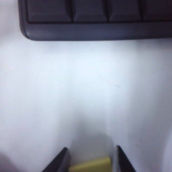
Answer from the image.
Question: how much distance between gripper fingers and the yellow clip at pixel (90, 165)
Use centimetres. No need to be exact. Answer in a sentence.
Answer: The yellow clip at pixel (90, 165) sits 1 cm from the gripper's fingertips.

